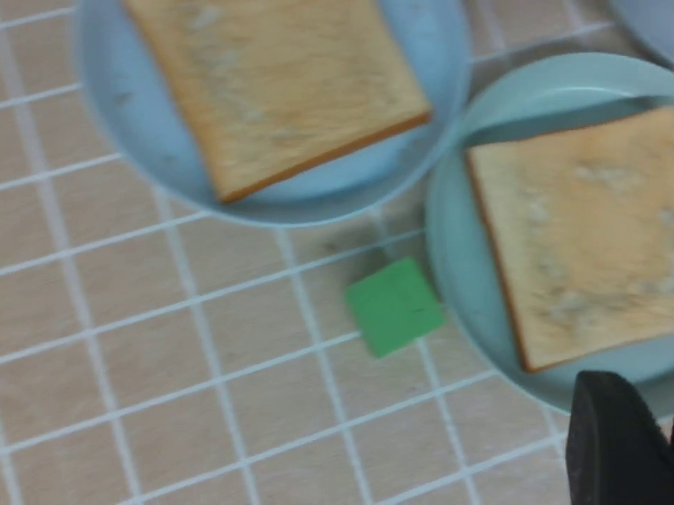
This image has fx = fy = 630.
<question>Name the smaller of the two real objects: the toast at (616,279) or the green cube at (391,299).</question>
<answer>green cube</answer>
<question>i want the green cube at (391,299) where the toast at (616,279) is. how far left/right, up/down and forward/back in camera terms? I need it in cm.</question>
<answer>right by 11.0 / up by 0.8 / forward by 3.1</answer>
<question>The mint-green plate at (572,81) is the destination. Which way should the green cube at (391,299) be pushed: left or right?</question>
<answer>right</answer>
